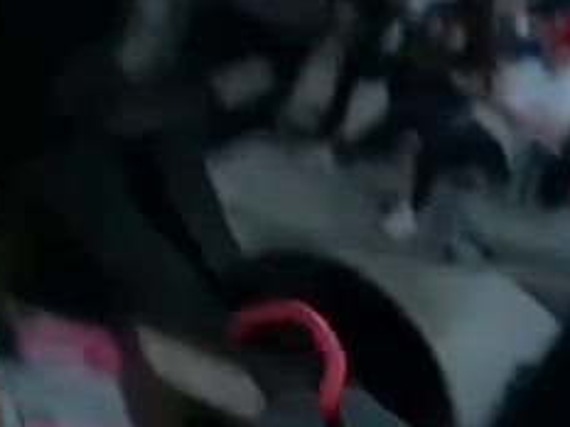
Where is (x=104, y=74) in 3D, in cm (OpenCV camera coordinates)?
(-4.6, -3.5, 20.6)

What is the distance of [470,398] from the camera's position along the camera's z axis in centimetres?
264.9

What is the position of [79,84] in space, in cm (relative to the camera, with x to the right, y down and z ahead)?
(-5.1, -3.2, 20.1)

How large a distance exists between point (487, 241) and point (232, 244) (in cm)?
402.2

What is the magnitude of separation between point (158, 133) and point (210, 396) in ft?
0.22

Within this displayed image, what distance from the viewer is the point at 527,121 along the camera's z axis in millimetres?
3851

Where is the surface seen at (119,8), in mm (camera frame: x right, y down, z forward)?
(-42, -51, 204)

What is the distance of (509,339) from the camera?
10.835 ft

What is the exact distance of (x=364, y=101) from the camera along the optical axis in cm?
416.0

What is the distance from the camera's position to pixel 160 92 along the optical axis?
216 millimetres

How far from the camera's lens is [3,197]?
0.18 meters

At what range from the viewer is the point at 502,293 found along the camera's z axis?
3.79 metres

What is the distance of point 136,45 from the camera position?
213mm

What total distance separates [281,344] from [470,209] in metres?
4.09

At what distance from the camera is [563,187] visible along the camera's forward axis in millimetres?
4849

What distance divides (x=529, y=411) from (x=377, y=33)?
3428mm

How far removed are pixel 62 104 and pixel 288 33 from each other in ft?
0.24
